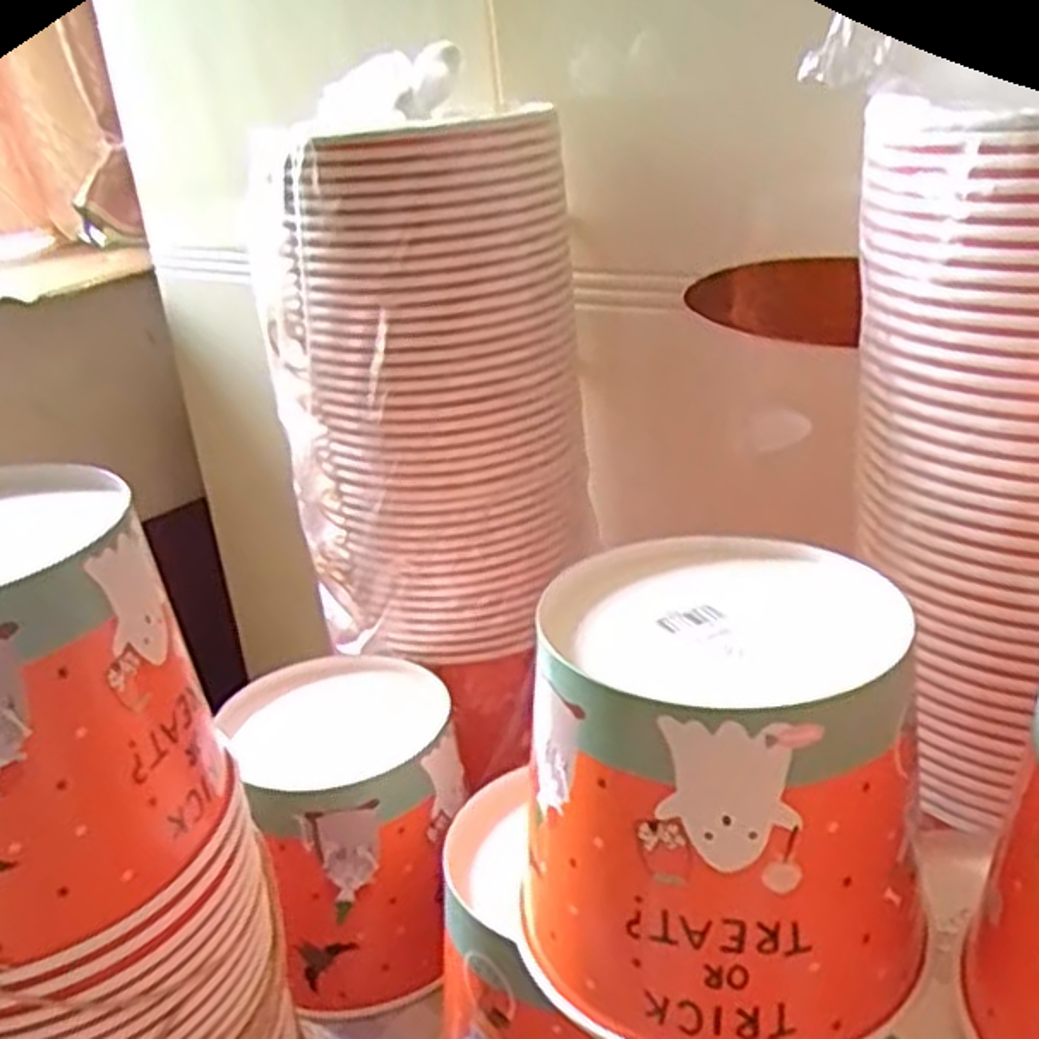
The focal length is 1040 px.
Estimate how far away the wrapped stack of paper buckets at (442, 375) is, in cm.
62.1
